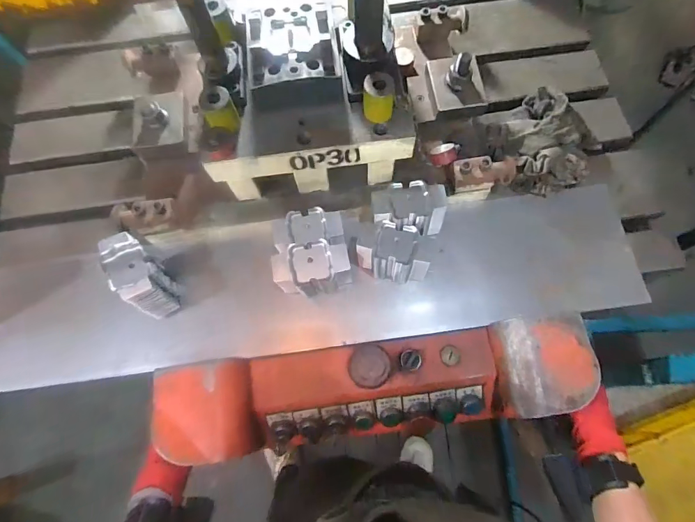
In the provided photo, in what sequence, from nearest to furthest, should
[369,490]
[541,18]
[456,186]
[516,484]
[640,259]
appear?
[369,490] < [456,186] < [640,259] < [541,18] < [516,484]

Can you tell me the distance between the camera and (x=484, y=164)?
587 millimetres

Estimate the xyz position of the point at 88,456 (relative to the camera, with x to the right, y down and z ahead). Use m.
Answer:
(-1.055, 0.796, 1.596)

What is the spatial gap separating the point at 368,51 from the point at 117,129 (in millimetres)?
490

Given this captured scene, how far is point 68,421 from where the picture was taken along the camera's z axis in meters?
1.645

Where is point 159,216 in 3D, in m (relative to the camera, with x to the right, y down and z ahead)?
(-0.282, -0.067, 0.590)

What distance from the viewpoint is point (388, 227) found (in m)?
0.546

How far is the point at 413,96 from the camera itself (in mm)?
665

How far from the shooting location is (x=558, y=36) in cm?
73.0

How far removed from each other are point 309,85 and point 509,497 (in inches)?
50.50

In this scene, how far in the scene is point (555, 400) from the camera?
0.515 meters

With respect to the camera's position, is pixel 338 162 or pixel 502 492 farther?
pixel 502 492

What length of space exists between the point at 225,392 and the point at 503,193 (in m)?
0.531

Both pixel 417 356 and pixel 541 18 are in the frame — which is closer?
pixel 417 356

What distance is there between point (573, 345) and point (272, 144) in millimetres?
486

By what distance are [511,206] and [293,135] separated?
14.17 inches

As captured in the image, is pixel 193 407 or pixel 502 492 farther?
pixel 502 492

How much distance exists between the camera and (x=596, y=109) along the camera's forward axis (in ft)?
2.249

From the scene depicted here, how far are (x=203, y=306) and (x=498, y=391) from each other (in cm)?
46.3

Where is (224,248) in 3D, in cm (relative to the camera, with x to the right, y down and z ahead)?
(-19.8, -2.1, 63.4)

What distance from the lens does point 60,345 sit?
0.581 meters

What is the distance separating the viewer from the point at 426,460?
1.183 metres

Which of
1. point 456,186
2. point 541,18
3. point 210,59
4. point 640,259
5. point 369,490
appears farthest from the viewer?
point 541,18
